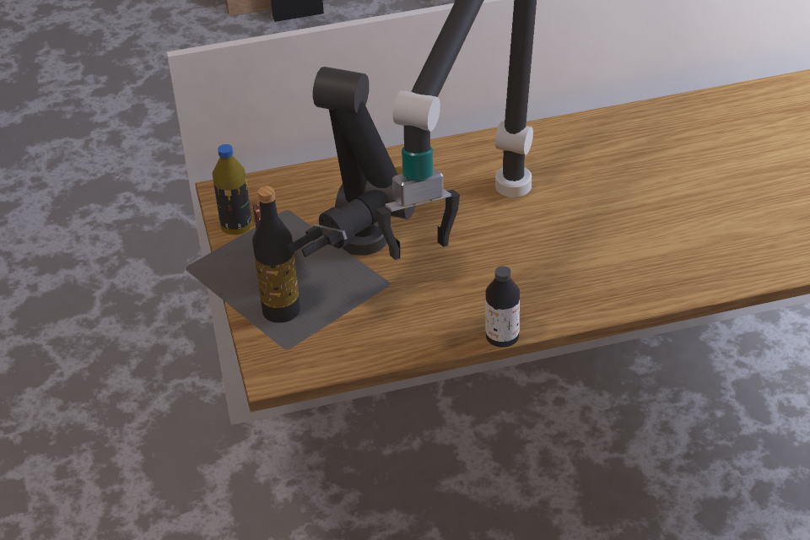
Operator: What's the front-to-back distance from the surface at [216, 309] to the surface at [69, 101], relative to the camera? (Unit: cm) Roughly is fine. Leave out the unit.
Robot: 141
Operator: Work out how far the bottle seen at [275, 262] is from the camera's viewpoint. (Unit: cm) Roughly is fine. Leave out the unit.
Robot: 278
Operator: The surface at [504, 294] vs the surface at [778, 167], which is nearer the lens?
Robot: surface at [504, 294]
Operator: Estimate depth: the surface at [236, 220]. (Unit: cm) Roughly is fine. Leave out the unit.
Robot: 306
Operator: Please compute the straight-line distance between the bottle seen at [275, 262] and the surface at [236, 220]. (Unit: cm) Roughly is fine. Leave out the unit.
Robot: 32
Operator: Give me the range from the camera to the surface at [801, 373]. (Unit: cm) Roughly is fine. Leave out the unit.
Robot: 388
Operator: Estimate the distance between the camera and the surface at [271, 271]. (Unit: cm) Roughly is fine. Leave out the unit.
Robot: 279
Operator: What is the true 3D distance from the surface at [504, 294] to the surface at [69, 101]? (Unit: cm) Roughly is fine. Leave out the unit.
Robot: 267
